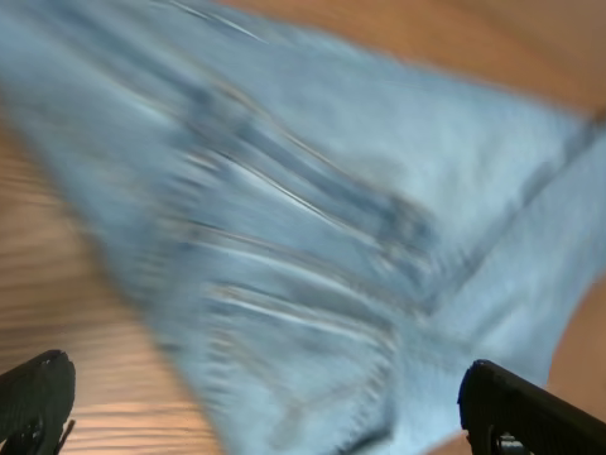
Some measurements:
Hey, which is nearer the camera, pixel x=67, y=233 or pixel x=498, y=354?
Pretty sure it's pixel x=67, y=233.
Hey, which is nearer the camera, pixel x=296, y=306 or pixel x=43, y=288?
Pretty sure it's pixel x=43, y=288.
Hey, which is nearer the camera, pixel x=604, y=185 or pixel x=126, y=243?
Pretty sure it's pixel x=126, y=243.
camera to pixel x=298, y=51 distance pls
Roughly 31.4 cm.
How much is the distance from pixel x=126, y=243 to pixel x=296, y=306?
I'd say 13.7 cm.
